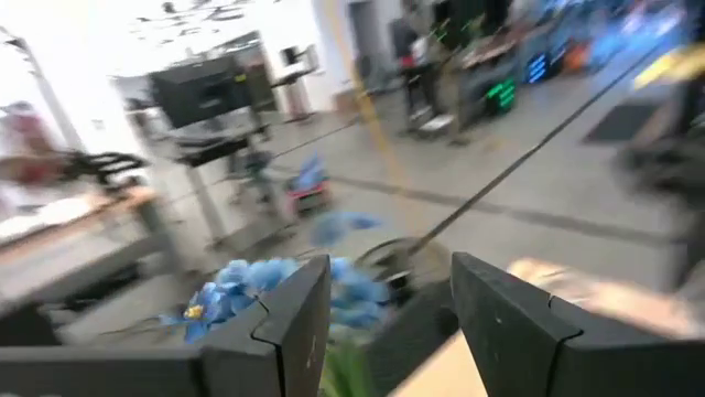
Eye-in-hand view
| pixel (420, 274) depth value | 1517 mm |
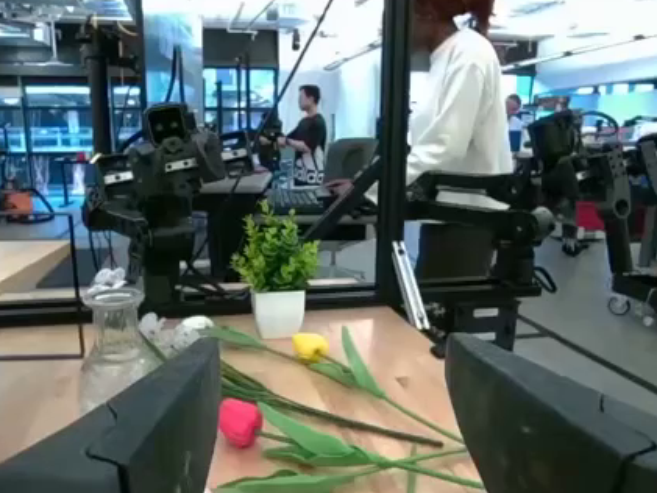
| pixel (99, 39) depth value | 1237 mm |
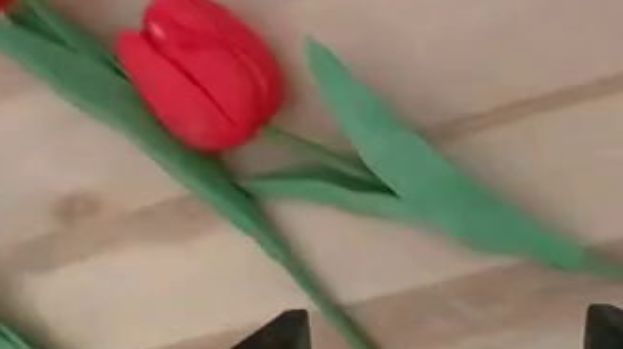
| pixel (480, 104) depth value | 183 mm |
